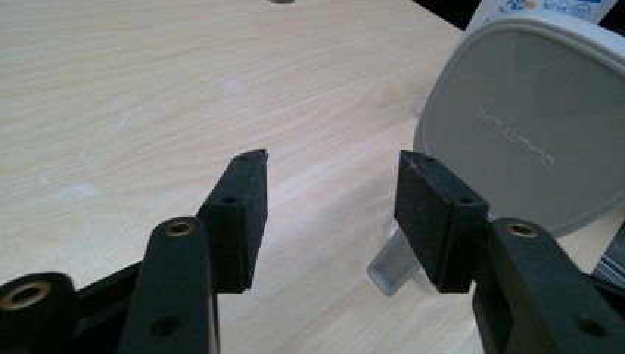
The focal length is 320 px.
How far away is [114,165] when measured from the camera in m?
0.249

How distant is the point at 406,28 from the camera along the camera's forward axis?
0.506 metres

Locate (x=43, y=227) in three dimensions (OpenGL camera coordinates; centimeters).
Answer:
(-17.7, -3.3, -20.9)

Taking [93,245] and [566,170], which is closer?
[566,170]

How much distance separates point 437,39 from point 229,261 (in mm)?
527

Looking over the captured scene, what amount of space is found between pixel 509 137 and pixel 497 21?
0.135ft

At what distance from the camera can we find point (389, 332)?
8.09 inches

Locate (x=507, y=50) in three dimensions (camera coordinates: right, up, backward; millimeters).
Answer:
(66, 43, -108)

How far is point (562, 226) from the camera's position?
116mm

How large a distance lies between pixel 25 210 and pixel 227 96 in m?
0.187

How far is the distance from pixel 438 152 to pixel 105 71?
12.98 inches

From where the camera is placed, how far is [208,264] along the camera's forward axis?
64 millimetres

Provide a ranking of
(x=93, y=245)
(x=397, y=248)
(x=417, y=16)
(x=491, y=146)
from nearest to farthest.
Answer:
1. (x=491, y=146)
2. (x=397, y=248)
3. (x=93, y=245)
4. (x=417, y=16)

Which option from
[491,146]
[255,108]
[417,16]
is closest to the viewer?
[491,146]

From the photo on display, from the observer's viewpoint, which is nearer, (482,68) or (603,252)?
(482,68)

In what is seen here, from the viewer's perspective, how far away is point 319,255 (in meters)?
0.231

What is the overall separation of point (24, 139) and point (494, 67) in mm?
323

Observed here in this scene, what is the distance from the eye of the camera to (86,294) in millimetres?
65

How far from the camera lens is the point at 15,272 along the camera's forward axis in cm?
19.0

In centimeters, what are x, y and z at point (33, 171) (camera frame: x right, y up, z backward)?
(-20.5, 0.4, -23.3)

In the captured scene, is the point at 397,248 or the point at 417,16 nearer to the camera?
the point at 397,248

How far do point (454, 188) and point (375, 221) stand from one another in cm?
17.6

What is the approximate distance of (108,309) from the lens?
2.61 inches
